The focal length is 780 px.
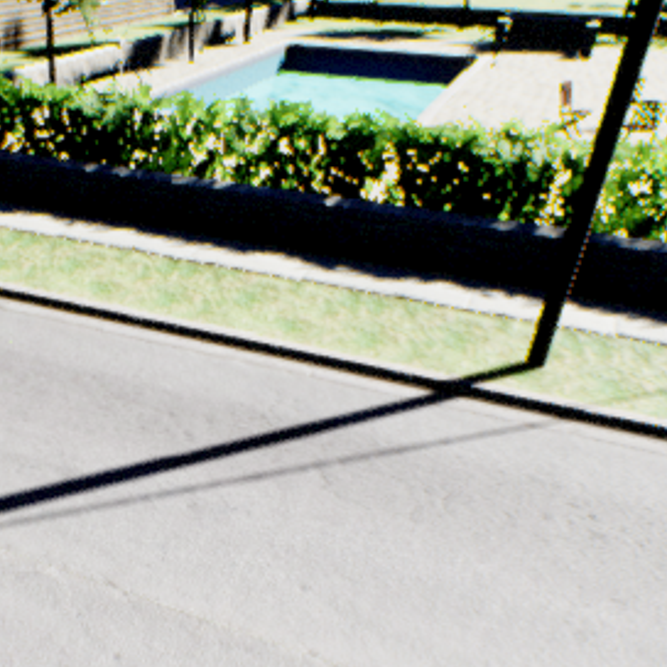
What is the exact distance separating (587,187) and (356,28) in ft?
112

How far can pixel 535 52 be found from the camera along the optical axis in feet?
116

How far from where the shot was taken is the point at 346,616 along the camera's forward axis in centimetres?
571

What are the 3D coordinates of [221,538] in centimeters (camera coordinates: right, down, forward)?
(-92, 171, 631)

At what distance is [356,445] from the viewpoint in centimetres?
792

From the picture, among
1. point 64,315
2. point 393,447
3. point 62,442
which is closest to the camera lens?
point 62,442

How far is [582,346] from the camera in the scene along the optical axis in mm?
10333

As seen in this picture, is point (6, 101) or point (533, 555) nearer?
point (533, 555)

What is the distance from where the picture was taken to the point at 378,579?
6139mm

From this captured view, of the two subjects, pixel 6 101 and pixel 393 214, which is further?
pixel 6 101

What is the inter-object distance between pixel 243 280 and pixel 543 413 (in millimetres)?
4417

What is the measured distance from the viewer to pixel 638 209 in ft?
39.5

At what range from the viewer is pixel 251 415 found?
8190 mm

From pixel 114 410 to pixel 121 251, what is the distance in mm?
4496

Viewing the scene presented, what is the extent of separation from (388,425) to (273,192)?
5.45 m

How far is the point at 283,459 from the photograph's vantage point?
24.6ft

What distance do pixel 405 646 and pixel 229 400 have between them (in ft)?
11.9

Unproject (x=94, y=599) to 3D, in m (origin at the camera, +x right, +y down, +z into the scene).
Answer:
(-1.77, 1.99, 5.44)

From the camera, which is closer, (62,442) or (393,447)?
(62,442)

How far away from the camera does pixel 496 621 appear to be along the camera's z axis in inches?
233

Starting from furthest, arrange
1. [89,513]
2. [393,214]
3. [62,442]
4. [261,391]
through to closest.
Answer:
[393,214] > [261,391] > [62,442] > [89,513]

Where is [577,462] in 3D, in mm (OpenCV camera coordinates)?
(2274, 1319, 8144)

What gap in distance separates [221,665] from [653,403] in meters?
5.93
